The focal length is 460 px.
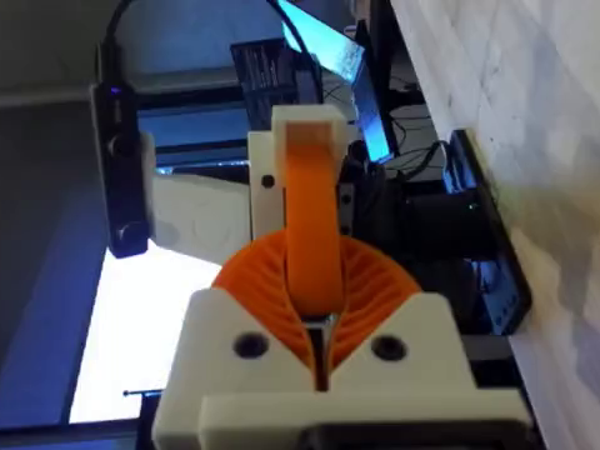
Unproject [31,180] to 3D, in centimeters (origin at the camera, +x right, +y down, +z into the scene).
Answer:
(-197.9, -32.9, 339.6)

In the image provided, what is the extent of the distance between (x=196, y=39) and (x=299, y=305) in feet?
12.563

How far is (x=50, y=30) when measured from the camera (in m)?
3.374

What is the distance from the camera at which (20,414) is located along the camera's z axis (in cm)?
248.1

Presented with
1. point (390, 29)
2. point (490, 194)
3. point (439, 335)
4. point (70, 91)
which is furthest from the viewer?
point (70, 91)

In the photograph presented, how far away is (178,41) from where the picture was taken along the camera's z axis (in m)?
3.583

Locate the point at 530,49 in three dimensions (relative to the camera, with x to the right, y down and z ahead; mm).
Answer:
(160, -122, 312)

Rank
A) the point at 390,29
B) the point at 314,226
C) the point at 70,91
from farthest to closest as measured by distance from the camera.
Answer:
the point at 70,91 > the point at 390,29 > the point at 314,226

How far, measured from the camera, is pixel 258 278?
0.135 m

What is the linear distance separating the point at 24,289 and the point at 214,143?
5.605 feet

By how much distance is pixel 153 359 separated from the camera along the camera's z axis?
8.865 feet

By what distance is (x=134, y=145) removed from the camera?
0.322m

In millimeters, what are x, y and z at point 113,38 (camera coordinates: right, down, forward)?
(-125, -125, 304)

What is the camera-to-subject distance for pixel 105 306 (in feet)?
9.455

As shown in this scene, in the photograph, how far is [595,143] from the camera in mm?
251

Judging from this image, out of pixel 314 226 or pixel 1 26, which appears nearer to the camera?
pixel 314 226

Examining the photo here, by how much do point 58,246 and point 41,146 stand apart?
98.0 centimetres

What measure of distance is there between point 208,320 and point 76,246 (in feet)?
10.870

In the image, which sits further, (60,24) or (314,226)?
(60,24)

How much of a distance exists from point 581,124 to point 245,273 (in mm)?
229

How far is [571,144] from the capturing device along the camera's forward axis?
0.273m

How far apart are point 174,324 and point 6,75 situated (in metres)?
2.534

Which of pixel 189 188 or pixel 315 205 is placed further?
pixel 189 188
